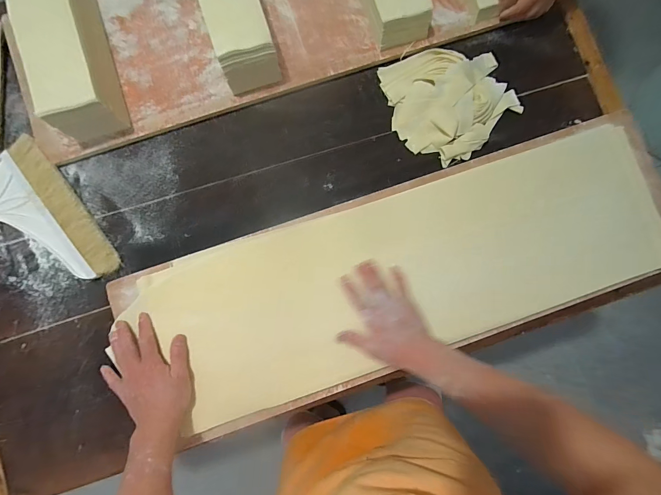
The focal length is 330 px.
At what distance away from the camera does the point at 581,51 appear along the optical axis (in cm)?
68.2

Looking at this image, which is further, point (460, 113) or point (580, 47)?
point (580, 47)

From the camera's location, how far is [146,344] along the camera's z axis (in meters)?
0.515

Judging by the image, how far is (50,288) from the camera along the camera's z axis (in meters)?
0.578

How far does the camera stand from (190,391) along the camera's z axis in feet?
1.707

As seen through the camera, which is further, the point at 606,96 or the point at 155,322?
the point at 606,96

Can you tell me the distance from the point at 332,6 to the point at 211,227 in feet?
1.570

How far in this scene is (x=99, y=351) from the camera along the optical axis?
0.570 meters

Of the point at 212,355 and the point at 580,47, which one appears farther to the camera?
the point at 580,47

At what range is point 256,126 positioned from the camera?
0.621 m

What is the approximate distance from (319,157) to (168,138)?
0.922 feet

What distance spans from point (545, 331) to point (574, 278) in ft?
3.491

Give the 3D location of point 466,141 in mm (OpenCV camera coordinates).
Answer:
(250, -194, 610)

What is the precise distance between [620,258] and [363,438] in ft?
1.946

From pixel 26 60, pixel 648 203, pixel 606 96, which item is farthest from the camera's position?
pixel 606 96

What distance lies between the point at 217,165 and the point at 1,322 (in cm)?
45.4

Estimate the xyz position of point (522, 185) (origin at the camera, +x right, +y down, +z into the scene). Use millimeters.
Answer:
(335, -108, 581)

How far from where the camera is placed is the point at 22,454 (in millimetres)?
548

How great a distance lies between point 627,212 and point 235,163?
2.295 ft

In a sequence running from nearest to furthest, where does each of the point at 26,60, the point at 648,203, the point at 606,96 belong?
the point at 26,60
the point at 648,203
the point at 606,96

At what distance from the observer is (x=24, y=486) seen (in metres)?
0.544

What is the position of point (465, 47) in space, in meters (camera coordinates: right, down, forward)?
(0.270, -0.399, 0.663)

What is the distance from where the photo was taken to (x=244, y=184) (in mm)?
593
